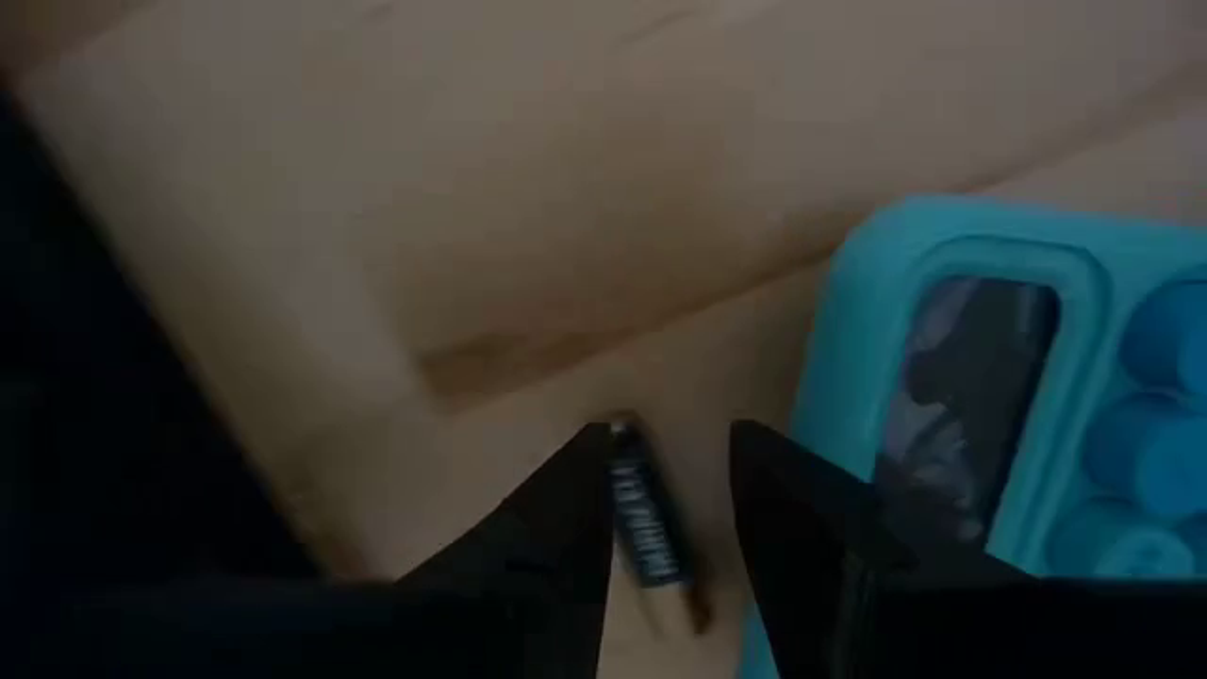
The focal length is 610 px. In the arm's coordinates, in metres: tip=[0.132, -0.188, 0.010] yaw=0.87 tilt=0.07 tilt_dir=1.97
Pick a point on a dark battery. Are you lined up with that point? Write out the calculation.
Dark battery: pixel (642, 529)
Going straight down, the gripper lands at: (652, 407)
Gap right in the image ≈ -0.002 m
Gap up in the image ≈ -0.025 m
Image right, in the arm's axes = (cos(yaw), sin(yaw)) = (cos(0.87), sin(0.87)) = (0.645, 0.764)
Image up, in the arm's axes = (-sin(yaw), cos(yaw)) = (-0.764, 0.645)
Move = gap right · image right + gap up · image up = -0.002 · (0.645, 0.764) + (-0.025) · (-0.764, 0.645) = (0.018, -0.018) m
New position = tip + move = (0.132, -0.188) + (0.018, -0.018) = (0.150, -0.206) m
Distance to move = √(0.018² + (-0.018)²) = 0.025 m
Lined up (within 0.02 m)? 0.025 ≥ 0.02, so no
